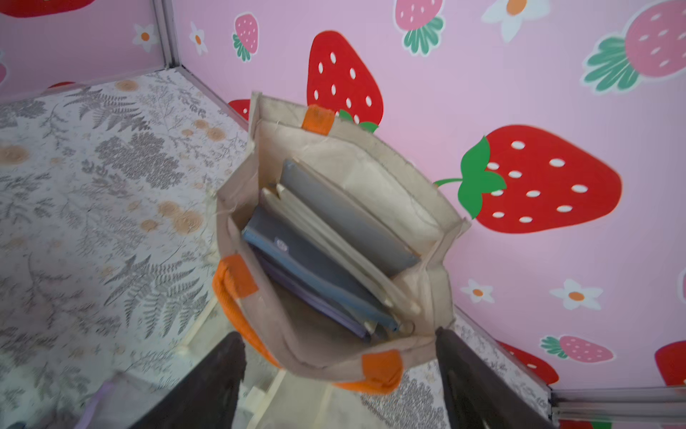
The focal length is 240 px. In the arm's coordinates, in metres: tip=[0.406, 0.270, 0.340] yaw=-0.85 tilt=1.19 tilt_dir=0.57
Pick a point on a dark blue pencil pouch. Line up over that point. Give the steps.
Dark blue pencil pouch: at (316, 267)
Going straight down, the gripper lands at: (255, 402)
Gap right in the image ≈ 0.029 m
Gap up in the image ≈ 0.115 m
Image right, in the arm's axes = (cos(yaw), sin(yaw)) = (cos(-0.85), sin(-0.85)) = (0.660, -0.751)
Image up, in the arm's axes = (-sin(yaw), cos(yaw)) = (0.751, 0.660)
Move = gap right · image right + gap up · image up = 0.029 · (0.660, -0.751) + 0.115 · (0.751, 0.660) = (0.106, 0.054) m
New position = tip + move = (0.406, 0.270) + (0.106, 0.054) = (0.512, 0.324) m
Length of the move = √(0.106² + 0.054²) = 0.119 m
Lined up before moving (within 0.02 m)? 0.119 ≥ 0.02, so no
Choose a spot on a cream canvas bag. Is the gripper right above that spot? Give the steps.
Cream canvas bag: at (389, 174)
Going straight down, the gripper lands at: (255, 402)
Gap right in the image ≈ 0.110 m
Gap up in the image ≈ 0.237 m
Image right, in the arm's axes = (cos(yaw), sin(yaw)) = (cos(-0.85), sin(-0.85)) = (0.660, -0.751)
Image up, in the arm's axes = (-sin(yaw), cos(yaw)) = (0.751, 0.660)
Move = gap right · image right + gap up · image up = 0.110 · (0.660, -0.751) + 0.237 · (0.751, 0.660) = (0.251, 0.074) m
New position = tip + move = (0.406, 0.270) + (0.251, 0.074) = (0.657, 0.344) m
Length of the move = √(0.251² + 0.074²) = 0.262 m
Lined up (within 0.02 m)? 0.262 ≥ 0.02, so no
